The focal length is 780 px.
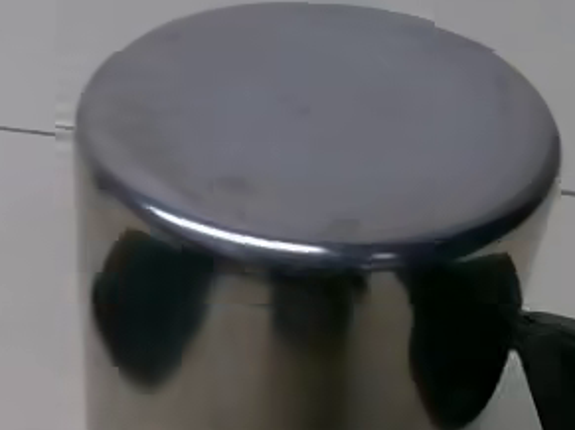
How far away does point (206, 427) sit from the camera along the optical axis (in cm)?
7.6

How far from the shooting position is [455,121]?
83 mm

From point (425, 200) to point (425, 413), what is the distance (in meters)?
0.025

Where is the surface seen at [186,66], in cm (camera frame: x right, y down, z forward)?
(-1.1, -1.6, 8.5)

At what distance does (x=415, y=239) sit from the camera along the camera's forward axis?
0.070m

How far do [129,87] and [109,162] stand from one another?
13 millimetres

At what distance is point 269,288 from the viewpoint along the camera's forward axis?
2.62 inches

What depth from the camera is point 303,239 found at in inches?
2.61

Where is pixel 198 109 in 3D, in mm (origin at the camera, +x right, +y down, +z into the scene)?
(-9, -11, 79)

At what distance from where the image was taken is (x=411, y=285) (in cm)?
7.1

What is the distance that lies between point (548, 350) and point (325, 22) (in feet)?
0.148

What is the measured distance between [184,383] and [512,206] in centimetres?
3.6

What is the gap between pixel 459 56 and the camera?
9.3 centimetres

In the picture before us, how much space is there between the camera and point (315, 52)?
90mm
